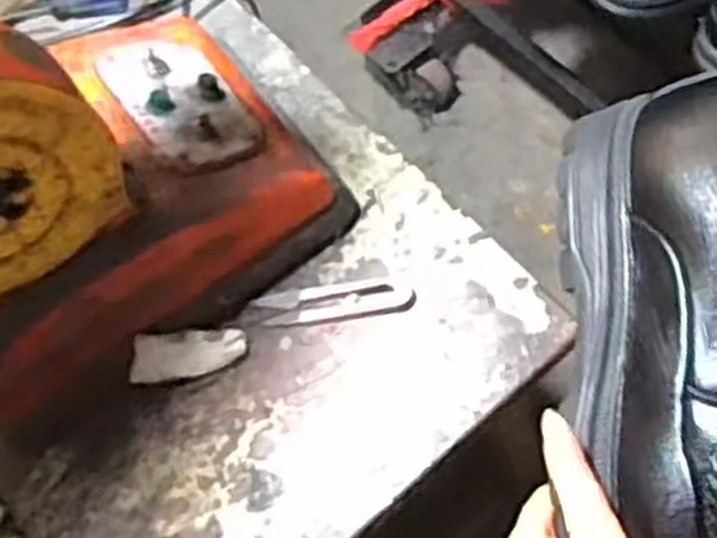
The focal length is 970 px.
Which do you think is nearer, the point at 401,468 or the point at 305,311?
the point at 401,468

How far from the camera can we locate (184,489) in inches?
23.22

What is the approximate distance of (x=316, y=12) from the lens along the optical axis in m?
1.267

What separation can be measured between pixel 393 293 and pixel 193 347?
121mm

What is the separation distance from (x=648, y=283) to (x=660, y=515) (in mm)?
89

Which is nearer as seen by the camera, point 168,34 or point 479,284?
point 479,284

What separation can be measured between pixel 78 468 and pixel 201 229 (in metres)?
0.154

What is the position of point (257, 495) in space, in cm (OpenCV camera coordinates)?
(-5.2, 12.7, 57.8)

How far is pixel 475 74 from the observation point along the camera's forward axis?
3.766 feet

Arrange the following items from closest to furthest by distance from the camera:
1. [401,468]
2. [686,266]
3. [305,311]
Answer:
[686,266] → [401,468] → [305,311]

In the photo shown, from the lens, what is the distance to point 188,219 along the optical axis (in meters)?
0.586

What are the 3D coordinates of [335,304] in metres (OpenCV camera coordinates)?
(-0.011, 0.021, 0.619)

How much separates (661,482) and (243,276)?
13.78 inches

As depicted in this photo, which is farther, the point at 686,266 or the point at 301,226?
the point at 301,226

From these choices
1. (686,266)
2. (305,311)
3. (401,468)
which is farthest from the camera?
(305,311)

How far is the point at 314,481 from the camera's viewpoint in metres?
0.575

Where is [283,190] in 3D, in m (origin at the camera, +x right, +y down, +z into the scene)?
(-0.042, -0.048, 0.606)

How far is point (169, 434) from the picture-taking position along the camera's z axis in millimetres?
608

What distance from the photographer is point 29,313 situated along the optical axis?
0.570 metres

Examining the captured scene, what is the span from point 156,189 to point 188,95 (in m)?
0.076

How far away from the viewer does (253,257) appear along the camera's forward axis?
2.032 feet

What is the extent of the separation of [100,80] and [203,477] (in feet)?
0.799

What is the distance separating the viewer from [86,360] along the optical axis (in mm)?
602
